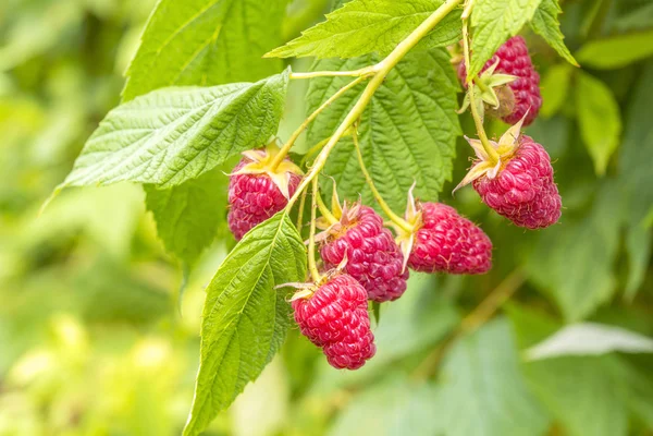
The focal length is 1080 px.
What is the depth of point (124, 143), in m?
0.263
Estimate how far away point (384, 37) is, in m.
0.244
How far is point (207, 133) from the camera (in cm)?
25.1
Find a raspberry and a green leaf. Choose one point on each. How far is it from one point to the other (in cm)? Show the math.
Raspberry: pixel (367, 253), depth: about 25.1 cm
Green leaf: pixel (180, 132), depth: about 25.4 cm
Difference across the image: about 5.2 cm
Depth difference = 25.4 - 25.1 = 0.3 cm
Straight-line distance = sqrt(difference across the image^2 + depth difference^2) = sqrt(5.2^2 + 0.3^2) = 5.2 cm
